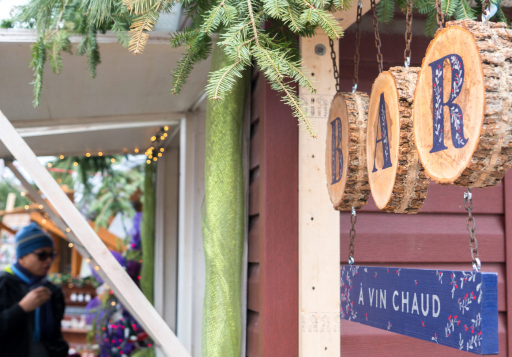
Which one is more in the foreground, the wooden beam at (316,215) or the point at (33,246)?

the wooden beam at (316,215)

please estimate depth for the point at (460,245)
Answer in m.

3.43m

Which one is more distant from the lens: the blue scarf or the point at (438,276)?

the blue scarf

